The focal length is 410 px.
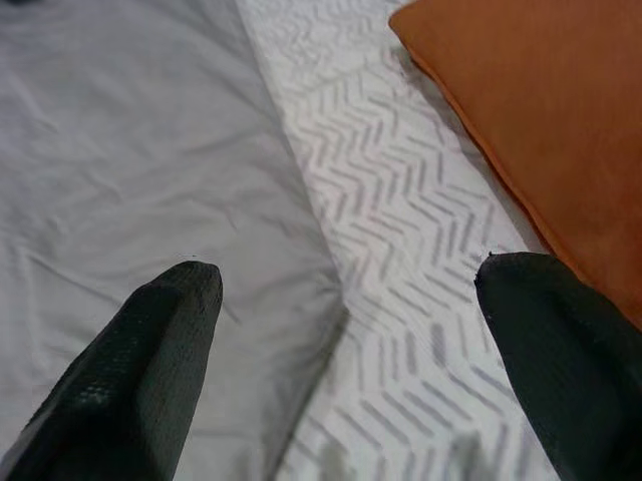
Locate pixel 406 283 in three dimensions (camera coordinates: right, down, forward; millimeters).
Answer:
(62, 32, 304)

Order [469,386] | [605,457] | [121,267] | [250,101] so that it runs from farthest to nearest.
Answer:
[250,101], [121,267], [469,386], [605,457]

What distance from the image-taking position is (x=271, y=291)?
291 mm

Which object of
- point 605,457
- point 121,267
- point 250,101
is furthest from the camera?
point 250,101

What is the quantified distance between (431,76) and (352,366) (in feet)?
0.916

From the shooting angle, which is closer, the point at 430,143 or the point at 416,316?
the point at 416,316

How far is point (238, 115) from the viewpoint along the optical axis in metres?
0.411

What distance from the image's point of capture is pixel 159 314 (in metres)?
0.070

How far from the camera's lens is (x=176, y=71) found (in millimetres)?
466

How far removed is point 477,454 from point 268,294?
16.7 cm

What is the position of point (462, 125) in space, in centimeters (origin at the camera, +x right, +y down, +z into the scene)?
(13.0, -10.7, 37.5)

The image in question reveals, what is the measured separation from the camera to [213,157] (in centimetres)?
38.6

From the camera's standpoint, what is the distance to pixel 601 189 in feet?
0.818

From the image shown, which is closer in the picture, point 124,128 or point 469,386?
point 469,386

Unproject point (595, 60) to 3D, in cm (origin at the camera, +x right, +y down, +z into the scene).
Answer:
(17.9, -11.9, 26.3)

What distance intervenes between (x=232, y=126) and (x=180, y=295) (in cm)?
35.6

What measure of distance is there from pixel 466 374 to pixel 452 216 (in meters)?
0.125

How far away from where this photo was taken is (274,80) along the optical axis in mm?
467

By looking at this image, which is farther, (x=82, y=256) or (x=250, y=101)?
(x=250, y=101)

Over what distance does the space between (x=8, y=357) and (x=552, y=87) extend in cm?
44.3

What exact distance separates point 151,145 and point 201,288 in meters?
0.375

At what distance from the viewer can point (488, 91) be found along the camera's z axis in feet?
1.058

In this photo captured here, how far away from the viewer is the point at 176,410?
7.3 centimetres
